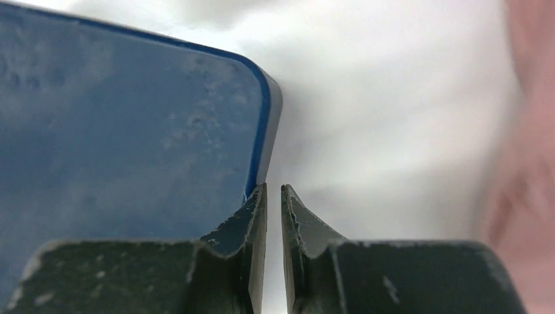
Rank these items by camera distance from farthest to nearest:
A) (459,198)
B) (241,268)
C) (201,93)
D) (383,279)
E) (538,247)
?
1. (459,198)
2. (538,247)
3. (201,93)
4. (241,268)
5. (383,279)

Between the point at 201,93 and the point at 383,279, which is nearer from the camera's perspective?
the point at 383,279

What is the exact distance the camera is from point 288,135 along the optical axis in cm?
19.9

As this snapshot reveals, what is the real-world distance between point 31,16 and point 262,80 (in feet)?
0.39

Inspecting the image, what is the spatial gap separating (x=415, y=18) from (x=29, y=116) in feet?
0.76

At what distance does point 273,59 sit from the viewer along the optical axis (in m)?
0.19

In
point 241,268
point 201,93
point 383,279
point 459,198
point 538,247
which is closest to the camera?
point 383,279

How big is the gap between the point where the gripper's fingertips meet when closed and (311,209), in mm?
67

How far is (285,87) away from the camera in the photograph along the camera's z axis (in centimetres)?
19.4

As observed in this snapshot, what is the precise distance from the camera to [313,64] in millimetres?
189

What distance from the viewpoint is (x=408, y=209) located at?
199 millimetres

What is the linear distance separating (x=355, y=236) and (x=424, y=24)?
14.9cm

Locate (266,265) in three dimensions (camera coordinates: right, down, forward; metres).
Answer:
(-0.007, 0.083, 0.218)

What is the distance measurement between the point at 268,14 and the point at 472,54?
5.24 inches

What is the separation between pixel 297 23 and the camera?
18.5 centimetres

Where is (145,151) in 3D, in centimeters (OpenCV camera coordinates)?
(-6.7, -0.3, 14.5)

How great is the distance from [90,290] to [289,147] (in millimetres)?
174

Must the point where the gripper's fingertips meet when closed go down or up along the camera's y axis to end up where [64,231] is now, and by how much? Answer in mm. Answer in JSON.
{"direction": "down", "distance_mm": 25}

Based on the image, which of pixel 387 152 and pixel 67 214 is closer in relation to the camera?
pixel 67 214

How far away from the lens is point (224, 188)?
14.2 cm

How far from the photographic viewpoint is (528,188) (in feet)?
0.49

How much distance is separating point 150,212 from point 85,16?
15.7 centimetres

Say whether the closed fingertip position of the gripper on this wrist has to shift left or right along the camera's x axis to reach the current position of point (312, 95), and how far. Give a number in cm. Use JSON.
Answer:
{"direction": "right", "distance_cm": 2.6}

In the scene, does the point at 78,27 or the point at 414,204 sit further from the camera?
the point at 414,204

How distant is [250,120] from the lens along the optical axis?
136 mm

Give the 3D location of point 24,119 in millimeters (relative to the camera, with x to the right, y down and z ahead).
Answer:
(-134, -21, 150)

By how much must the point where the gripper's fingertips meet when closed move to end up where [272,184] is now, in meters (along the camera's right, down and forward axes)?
(-0.001, 0.002, 0.057)
